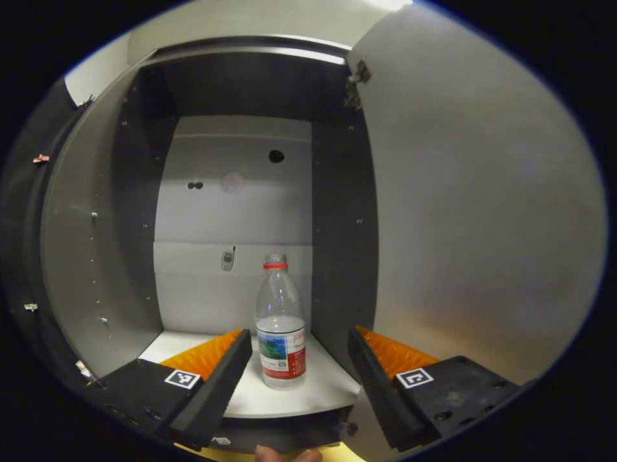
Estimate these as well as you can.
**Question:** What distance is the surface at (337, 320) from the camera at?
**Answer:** It's roughly 30.4 centimetres from the lens.

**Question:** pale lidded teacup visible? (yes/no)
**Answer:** no

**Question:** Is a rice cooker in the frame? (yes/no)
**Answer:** no

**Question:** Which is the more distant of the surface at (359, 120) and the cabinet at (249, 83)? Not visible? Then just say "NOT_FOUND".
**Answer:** Looks like the cabinet at (249, 83).

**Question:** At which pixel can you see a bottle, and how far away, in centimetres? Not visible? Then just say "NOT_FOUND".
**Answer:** (281, 334), 21.2 centimetres

